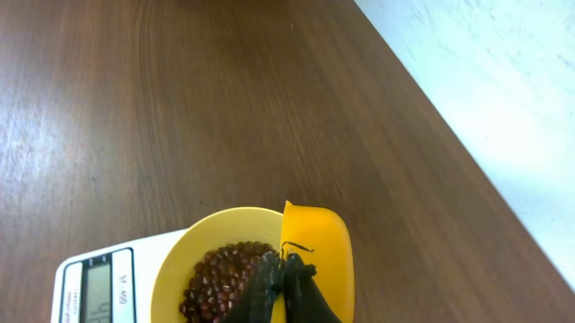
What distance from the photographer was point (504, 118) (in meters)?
0.350

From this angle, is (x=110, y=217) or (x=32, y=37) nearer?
(x=110, y=217)

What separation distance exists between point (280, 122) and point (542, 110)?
0.292 metres

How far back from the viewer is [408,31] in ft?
1.561

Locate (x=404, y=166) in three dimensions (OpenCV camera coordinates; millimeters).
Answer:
(153, 7, 372)

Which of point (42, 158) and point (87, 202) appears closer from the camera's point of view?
point (87, 202)

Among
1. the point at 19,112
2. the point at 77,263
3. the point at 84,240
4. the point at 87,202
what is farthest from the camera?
the point at 19,112

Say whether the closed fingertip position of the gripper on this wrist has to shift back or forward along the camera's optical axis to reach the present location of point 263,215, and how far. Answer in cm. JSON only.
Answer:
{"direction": "forward", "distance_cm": 12.5}

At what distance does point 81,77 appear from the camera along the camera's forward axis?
0.383 metres

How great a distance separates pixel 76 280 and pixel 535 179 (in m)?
0.470

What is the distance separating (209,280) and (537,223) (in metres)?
0.366

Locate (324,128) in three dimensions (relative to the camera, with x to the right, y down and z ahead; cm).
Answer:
(5.3, -4.3, 39.1)

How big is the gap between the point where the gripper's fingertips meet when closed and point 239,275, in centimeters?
14.1

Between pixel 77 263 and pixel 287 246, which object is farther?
pixel 77 263

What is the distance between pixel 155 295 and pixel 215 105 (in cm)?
26.0

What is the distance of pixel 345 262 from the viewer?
0.116 m

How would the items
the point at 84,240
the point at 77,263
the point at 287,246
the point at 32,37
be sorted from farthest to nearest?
the point at 32,37 → the point at 84,240 → the point at 77,263 → the point at 287,246

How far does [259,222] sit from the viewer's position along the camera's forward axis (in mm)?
226

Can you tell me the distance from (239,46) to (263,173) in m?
0.243

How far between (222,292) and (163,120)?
0.233 metres

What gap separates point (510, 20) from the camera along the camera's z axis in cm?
32.6

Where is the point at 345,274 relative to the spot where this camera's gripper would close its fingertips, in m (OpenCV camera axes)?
(0.024, 0.010, 0.019)

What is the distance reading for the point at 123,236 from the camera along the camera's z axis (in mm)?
276

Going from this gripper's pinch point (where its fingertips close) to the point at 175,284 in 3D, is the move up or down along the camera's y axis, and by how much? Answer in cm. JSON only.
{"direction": "down", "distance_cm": 5.2}

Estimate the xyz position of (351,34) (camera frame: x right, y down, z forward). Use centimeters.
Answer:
(12.2, -23.2, 53.3)

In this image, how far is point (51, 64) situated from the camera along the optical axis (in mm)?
390

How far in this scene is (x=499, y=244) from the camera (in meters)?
0.327
